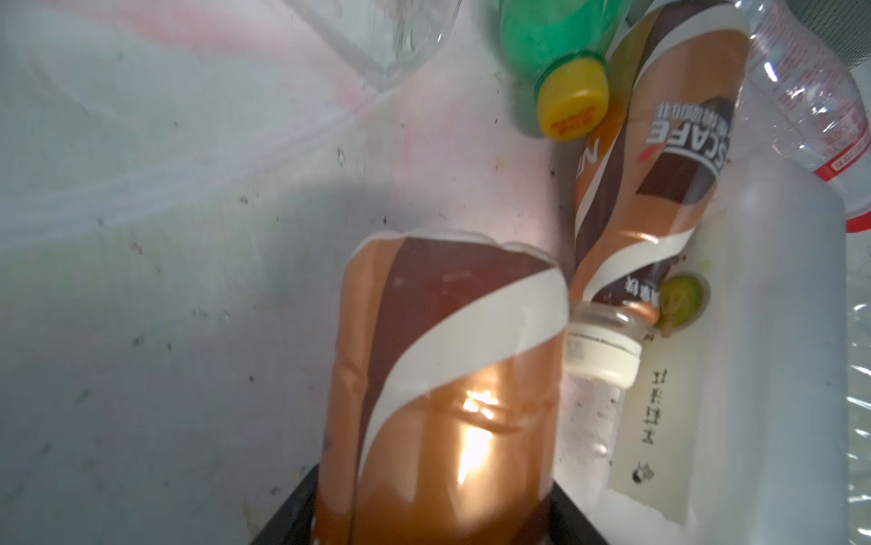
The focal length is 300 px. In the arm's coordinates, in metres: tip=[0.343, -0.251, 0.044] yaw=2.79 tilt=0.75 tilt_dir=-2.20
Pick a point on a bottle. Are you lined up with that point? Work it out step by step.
Bottle: at (558, 35)
Where the gripper would land if lowered vertically: (421, 475)
Error right in the picture ≈ 0.065 m
Error up in the picture ≈ 0.173 m
Picture right, in the arm's axes = (cos(yaw), sin(yaw)) = (cos(2.79), sin(2.79)) = (-0.939, 0.344)
Picture up, in the arm's axes = (-sin(yaw), cos(yaw)) = (-0.344, -0.939)
Move = error right · picture right + error up · picture up = 0.065 · (-0.939, 0.344) + 0.173 · (-0.344, -0.939) = (-0.121, -0.140) m
New position = tip + move = (0.343, -0.251) + (-0.121, -0.140) = (0.222, -0.391) m
Distance to move = √((-0.121)² + (-0.140)²) = 0.185 m
Lined up (within 0.02 m)? 0.185 ≥ 0.02, so no
